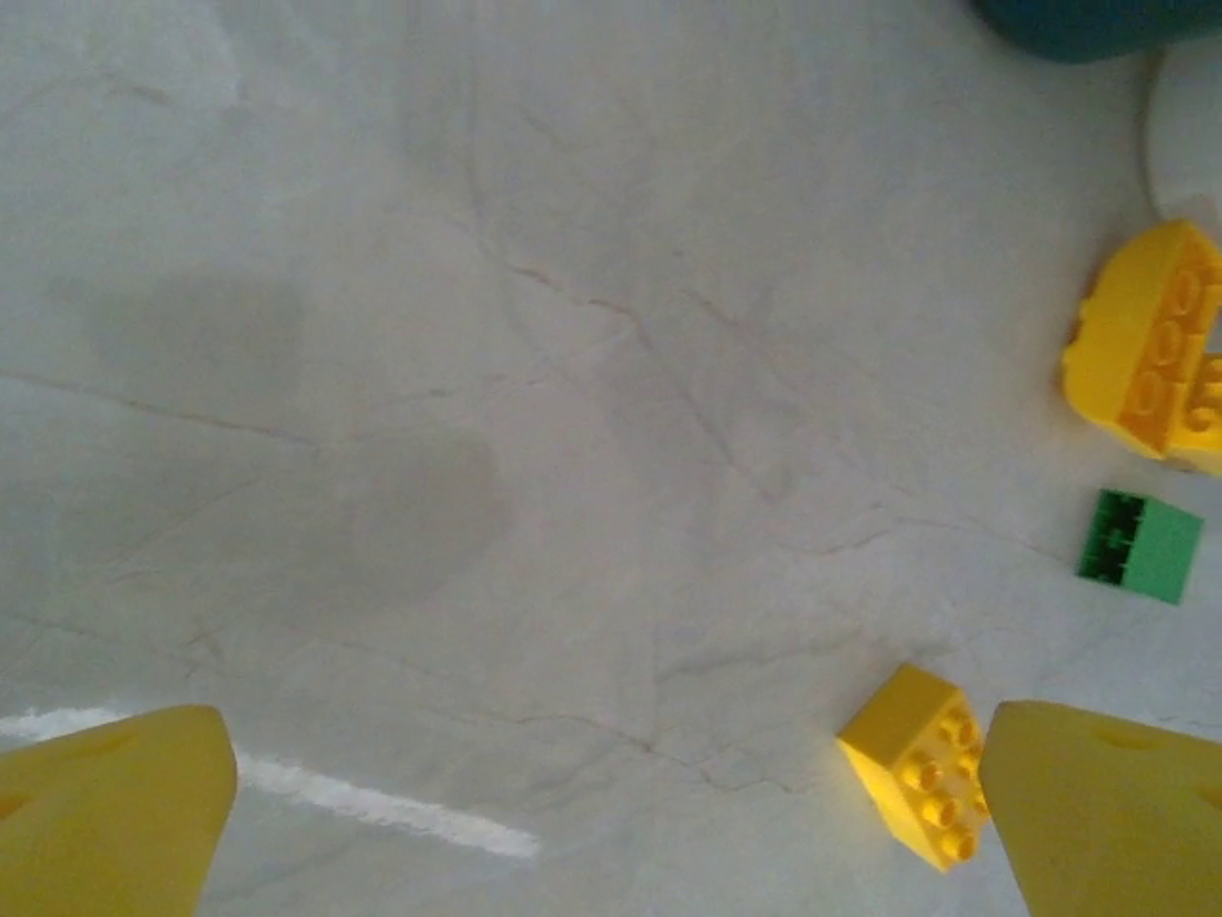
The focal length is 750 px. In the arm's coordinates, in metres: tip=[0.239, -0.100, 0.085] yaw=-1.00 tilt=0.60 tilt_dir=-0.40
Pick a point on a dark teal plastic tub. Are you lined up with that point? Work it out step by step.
Dark teal plastic tub: at (1058, 29)
Spot straight below the gripper: (439, 598)
Gap right in the image: about 0.152 m
Gap up in the image: about 0.127 m
Image right, in the arm's axes = (cos(yaw), sin(yaw)) = (cos(-1.00), sin(-1.00)) = (0.540, -0.841)
Image up, in the arm's axes = (-sin(yaw), cos(yaw)) = (0.841, 0.540)
Move = gap right * image right + gap up * image up = 0.152 * (0.540, -0.841) + 0.127 * (0.841, 0.540) = (0.189, -0.059) m
New position = tip + move = (0.239, -0.100) + (0.189, -0.059) = (0.428, -0.159) m
Distance to move = sqrt(0.189^2 + (-0.059)^2) = 0.198 m
Lined up (within 0.02 m)? 0.198 >= 0.02, so no
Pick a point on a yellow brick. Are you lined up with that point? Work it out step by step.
Yellow brick: at (909, 744)
Spot straight below the gripper: (439, 598)
Gap right in the image: about 0.117 m
Gap up in the image: about -0.053 m
Image right, in the arm's axes = (cos(yaw), sin(yaw)) = (cos(-1.00), sin(-1.00)) = (0.540, -0.841)
Image up, in the arm's axes = (-sin(yaw), cos(yaw)) = (0.841, 0.540)
Move = gap right * image right + gap up * image up = 0.117 * (0.540, -0.841) + (-0.053) * (0.841, 0.540) = (0.019, -0.127) m
New position = tip + move = (0.239, -0.100) + (0.019, -0.127) = (0.258, -0.227) m
Distance to move = sqrt(0.019^2 + (-0.127)^2) = 0.128 m
Lined up (within 0.02 m)? 0.128 >= 0.02, so no
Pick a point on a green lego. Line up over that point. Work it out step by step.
Green lego: at (1142, 539)
Spot straight below the gripper: (439, 598)
Gap right in the image: about 0.224 m
Gap up in the image: about -0.011 m (as if seen from straight overhead; perspective puts the point's pixel above the landing spot)
Image right, in the arm's axes = (cos(yaw), sin(yaw)) = (cos(-1.00), sin(-1.00)) = (0.540, -0.841)
Image up, in the arm's axes = (-sin(yaw), cos(yaw)) = (0.841, 0.540)
Move = gap right * image right + gap up * image up = 0.224 * (0.540, -0.841) + (-0.011) * (0.841, 0.540) = (0.112, -0.194) m
New position = tip + move = (0.239, -0.100) + (0.112, -0.194) = (0.351, -0.294) m
Distance to move = sqrt(0.112^2 + (-0.194)^2) = 0.224 m
Lined up already (within 0.02 m)? 0.224 >= 0.02, so no
